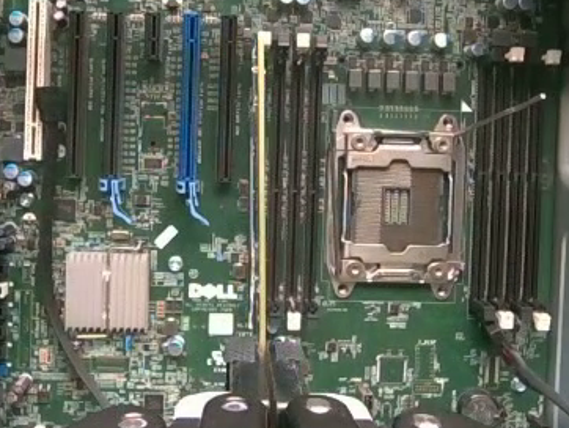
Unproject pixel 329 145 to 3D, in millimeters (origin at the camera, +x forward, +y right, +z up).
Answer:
(343, 24, 38)

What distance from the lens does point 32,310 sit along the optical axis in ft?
1.097

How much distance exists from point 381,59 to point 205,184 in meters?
0.120

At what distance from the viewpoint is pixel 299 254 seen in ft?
1.138

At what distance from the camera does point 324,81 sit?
0.341 metres

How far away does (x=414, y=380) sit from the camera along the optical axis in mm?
365

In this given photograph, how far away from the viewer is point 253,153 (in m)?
0.341

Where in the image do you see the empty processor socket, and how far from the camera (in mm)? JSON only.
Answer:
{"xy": [400, 205], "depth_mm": 352}

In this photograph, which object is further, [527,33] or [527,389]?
[527,389]

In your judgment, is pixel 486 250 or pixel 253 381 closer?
pixel 253 381

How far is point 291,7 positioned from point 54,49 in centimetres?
13.3

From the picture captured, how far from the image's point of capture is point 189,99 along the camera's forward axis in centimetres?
32.4

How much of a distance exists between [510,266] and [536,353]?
0.054 m

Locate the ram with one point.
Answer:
[261, 214]

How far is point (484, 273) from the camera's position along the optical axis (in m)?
0.362

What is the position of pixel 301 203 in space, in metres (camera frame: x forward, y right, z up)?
(0.344, 0.008, 0.006)

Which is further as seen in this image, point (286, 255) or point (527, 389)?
point (527, 389)

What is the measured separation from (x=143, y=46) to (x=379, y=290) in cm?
18.8

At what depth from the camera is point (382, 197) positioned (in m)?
0.349
